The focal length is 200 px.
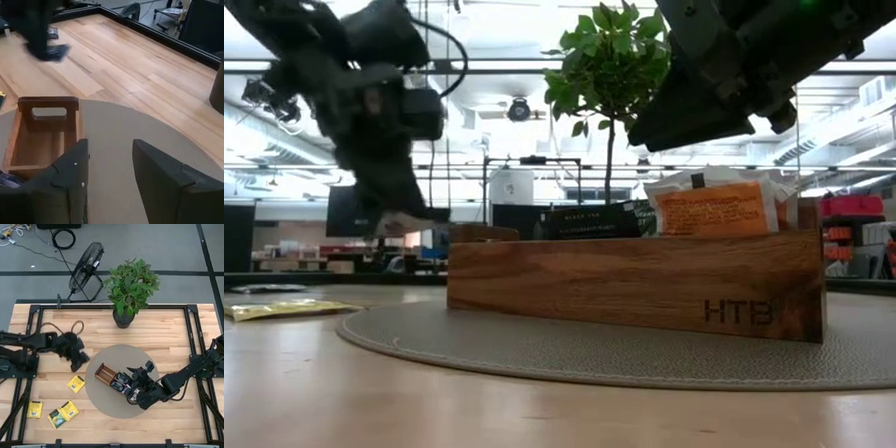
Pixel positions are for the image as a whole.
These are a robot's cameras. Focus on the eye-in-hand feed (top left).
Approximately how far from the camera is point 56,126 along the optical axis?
0.254 metres

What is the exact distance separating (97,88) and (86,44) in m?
0.172

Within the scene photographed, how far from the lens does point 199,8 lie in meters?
2.106

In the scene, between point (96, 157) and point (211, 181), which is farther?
point (96, 157)

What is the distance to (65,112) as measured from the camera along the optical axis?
0.248m

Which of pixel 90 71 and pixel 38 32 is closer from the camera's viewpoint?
pixel 38 32

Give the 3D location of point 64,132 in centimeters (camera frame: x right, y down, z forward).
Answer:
(-6.3, 2.7, 26.1)

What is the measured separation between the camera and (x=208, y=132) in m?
0.320

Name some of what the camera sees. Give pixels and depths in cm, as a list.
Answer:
- wooden tray (45,134): 25.6 cm

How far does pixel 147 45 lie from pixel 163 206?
19.40 inches

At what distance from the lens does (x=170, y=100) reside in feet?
1.199

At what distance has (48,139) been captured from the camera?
0.252 meters

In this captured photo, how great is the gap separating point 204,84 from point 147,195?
38.2 cm

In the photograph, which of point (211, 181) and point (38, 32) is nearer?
point (211, 181)

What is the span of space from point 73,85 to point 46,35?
4.40 inches

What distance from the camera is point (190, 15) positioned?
218.7cm

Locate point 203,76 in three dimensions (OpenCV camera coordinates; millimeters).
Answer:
(191, -74, 441)

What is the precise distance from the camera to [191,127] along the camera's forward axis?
12.72 inches
